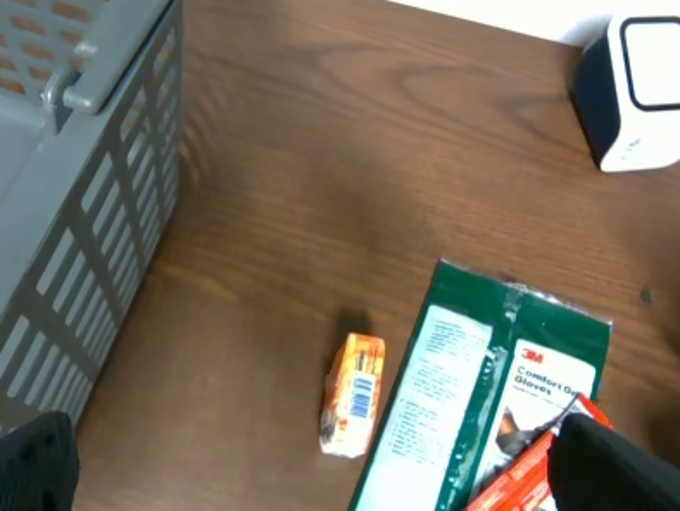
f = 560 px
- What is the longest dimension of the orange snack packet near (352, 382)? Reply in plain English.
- Taking its longest dimension, the orange snack packet near (352, 382) measures about 3.0 inches.
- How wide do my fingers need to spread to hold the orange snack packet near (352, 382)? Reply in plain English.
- Edge to edge, the orange snack packet near (352, 382) spans 1.3 inches.
